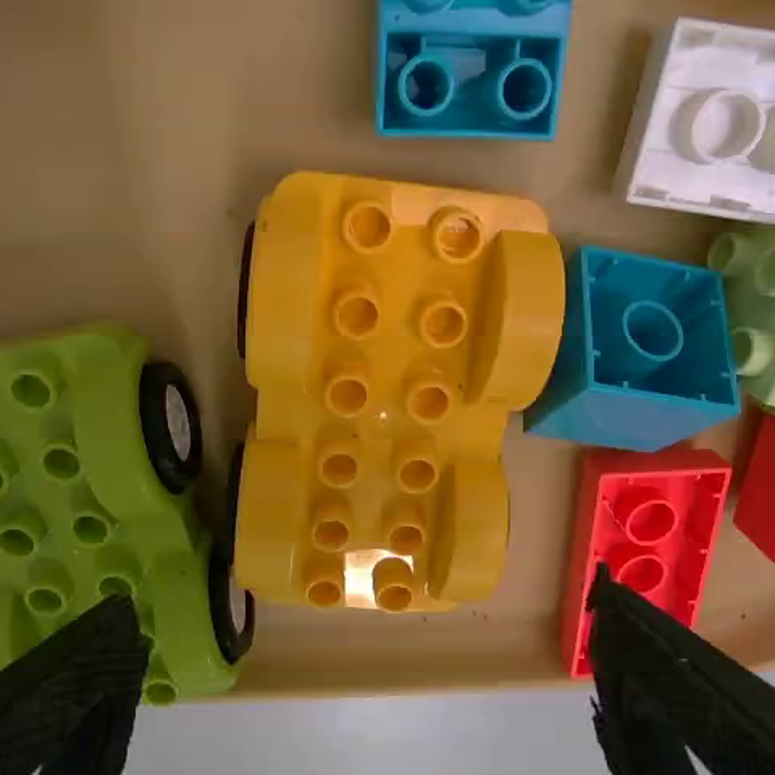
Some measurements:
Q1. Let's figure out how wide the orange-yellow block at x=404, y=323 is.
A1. 5.4 centimeters.

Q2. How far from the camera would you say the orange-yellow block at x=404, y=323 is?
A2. 12.1 centimeters.

